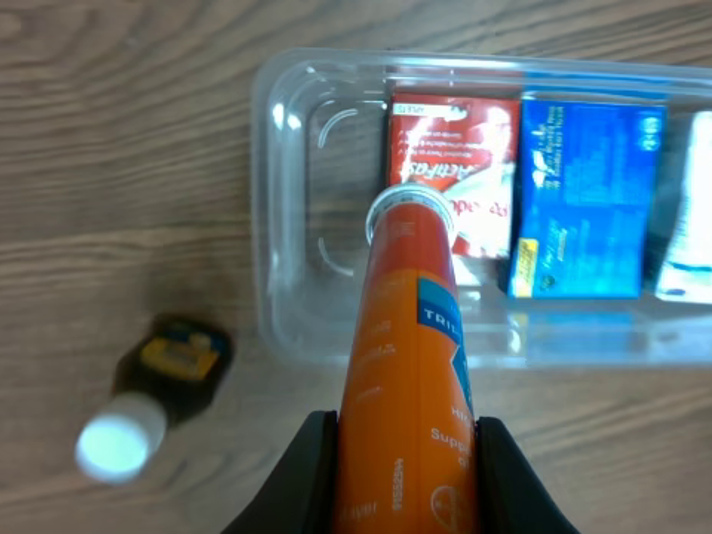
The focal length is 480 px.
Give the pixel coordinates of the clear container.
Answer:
(270, 223)

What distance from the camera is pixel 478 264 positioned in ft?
0.944

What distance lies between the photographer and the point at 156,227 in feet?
0.999

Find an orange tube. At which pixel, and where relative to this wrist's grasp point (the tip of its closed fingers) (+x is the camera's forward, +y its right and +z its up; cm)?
(411, 341), offset (0.2, 0.3, 1.9)

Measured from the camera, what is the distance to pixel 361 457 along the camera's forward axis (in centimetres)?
7.4

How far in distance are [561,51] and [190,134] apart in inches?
8.87

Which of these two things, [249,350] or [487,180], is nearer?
[487,180]

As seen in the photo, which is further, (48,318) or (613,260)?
(48,318)

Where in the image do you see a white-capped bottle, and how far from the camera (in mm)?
(150, 413), 227 mm

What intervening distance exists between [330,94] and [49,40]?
0.507 ft

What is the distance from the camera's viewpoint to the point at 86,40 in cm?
28.0

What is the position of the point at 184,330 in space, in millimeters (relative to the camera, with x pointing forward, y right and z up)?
(304, -103, -38)

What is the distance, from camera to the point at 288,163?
0.295 meters

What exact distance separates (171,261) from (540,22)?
265 millimetres

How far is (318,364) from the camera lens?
12.83 inches

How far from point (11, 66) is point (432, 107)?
23.3 cm

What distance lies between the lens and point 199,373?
26.8 centimetres

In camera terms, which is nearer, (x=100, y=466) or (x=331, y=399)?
(x=100, y=466)

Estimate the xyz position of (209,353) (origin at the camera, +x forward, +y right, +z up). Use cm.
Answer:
(28.9, -8.4, -5.1)

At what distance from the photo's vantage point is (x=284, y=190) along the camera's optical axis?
29.9 cm
